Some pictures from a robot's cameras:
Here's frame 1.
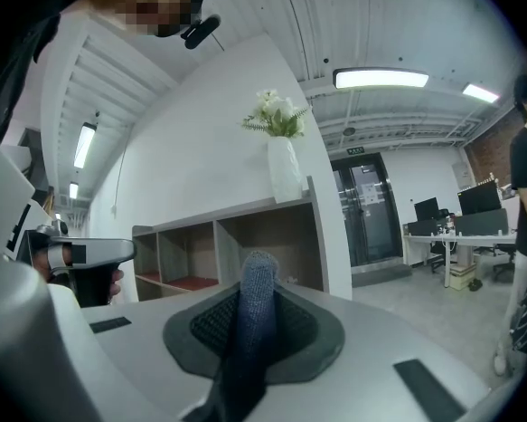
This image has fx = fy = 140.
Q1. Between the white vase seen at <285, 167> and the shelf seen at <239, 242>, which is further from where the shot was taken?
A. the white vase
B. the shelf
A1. B

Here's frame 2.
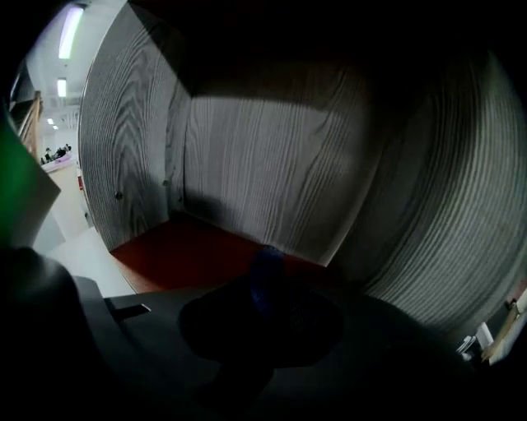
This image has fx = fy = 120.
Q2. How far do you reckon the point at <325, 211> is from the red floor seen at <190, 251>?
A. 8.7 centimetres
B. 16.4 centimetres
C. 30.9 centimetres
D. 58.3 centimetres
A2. B

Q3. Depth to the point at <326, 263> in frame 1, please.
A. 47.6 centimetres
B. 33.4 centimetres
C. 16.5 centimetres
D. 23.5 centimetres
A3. D

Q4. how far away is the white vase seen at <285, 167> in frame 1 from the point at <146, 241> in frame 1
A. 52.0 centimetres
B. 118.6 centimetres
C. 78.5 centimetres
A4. C

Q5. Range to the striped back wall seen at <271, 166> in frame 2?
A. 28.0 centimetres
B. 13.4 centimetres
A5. B

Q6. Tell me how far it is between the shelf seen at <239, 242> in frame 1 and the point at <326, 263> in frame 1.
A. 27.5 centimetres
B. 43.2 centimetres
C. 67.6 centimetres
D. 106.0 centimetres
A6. A

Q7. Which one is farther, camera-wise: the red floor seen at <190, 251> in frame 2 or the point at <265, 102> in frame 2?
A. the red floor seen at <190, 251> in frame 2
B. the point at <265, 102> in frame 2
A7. A

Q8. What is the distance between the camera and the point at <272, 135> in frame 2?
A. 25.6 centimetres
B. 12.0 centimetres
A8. B

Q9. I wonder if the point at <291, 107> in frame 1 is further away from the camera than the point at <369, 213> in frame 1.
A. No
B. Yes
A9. A

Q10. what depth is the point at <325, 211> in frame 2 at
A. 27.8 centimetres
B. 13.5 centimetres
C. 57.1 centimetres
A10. B

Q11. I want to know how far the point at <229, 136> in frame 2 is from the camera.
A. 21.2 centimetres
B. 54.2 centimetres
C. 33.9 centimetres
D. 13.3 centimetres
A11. D

